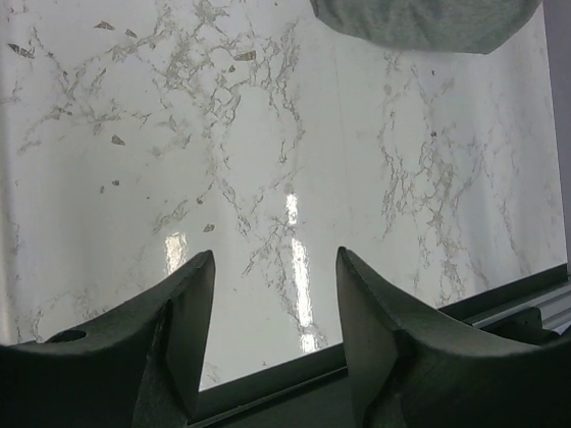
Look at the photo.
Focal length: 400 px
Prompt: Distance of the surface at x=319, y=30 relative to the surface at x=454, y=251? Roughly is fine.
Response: 13 inches

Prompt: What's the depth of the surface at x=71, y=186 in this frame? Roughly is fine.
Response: 12 inches

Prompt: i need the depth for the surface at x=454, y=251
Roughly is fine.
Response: 21 inches

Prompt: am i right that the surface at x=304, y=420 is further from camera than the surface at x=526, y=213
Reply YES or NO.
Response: NO

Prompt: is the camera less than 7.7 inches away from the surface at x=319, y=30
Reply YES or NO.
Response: NO

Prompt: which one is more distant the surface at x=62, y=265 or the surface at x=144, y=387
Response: the surface at x=62, y=265

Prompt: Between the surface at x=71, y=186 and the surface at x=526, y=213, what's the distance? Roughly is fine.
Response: 26 inches

